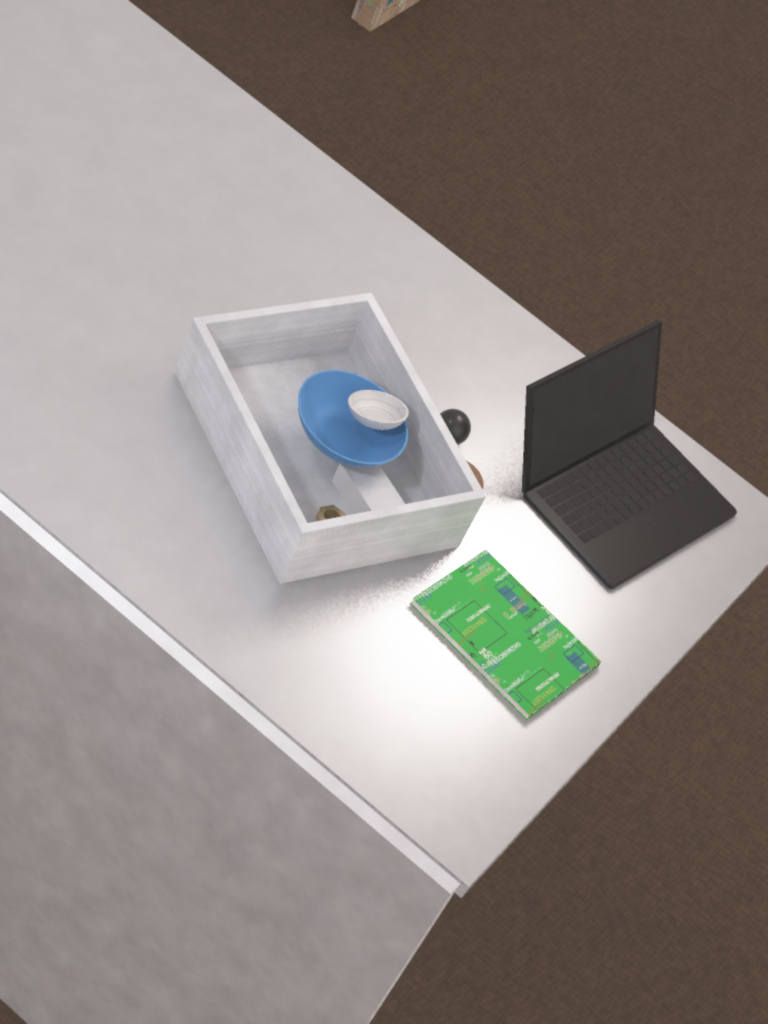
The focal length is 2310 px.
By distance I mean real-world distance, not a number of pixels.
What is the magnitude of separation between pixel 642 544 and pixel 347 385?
51.1 cm

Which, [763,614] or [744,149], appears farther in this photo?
[744,149]

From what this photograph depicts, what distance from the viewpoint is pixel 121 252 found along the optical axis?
3.566 meters

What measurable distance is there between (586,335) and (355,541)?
1834 millimetres

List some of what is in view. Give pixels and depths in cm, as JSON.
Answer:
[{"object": "book", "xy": [505, 633], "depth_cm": 330.6}, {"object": "ball", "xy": [457, 424], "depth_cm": 347.8}]

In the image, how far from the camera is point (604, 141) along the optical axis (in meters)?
5.402

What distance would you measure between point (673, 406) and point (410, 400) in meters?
1.599

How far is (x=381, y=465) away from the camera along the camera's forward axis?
3448mm

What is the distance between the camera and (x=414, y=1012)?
12.552 feet

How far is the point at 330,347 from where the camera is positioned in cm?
354.7

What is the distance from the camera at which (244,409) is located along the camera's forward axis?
3276mm

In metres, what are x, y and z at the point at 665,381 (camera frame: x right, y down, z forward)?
(0.605, -0.280, 4.956)

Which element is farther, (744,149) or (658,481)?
(744,149)

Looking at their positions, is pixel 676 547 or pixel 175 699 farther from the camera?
pixel 676 547

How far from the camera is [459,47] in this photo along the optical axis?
5.459 m

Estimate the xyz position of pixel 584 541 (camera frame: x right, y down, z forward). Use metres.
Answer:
(0.301, 0.044, 3.462)

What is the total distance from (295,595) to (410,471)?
0.319 meters

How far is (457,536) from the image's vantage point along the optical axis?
3.371 metres
